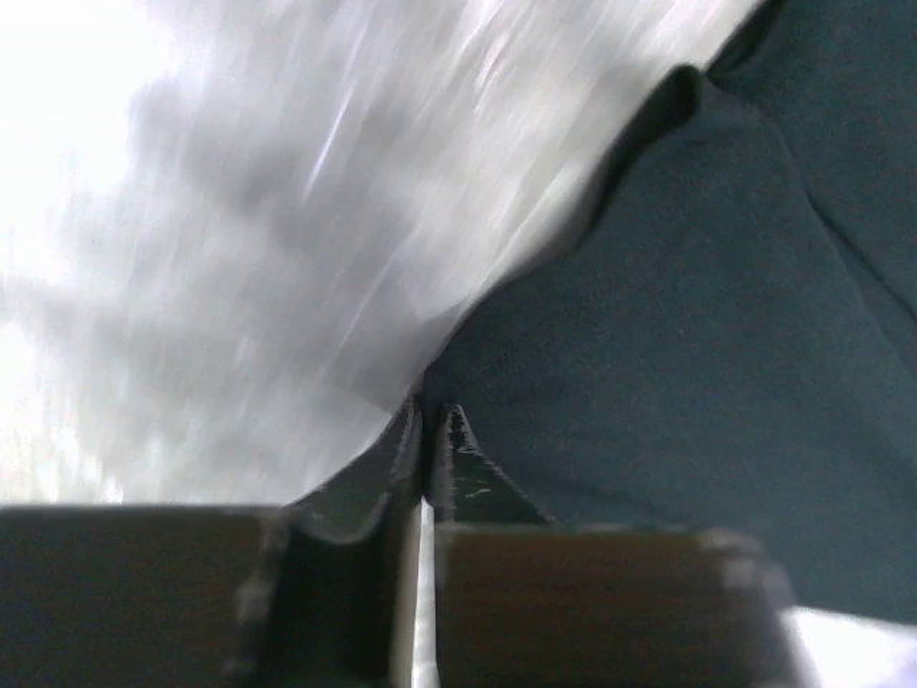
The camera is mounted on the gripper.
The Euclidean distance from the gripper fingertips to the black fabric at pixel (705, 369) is 8.3 cm.
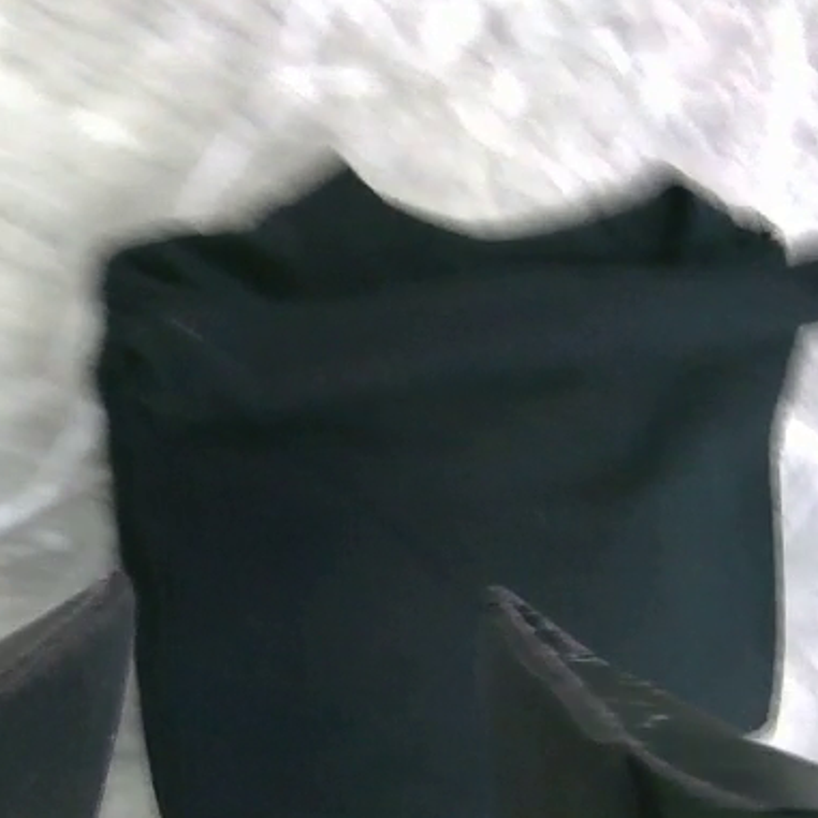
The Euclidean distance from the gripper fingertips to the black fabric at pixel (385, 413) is 11.7 cm.
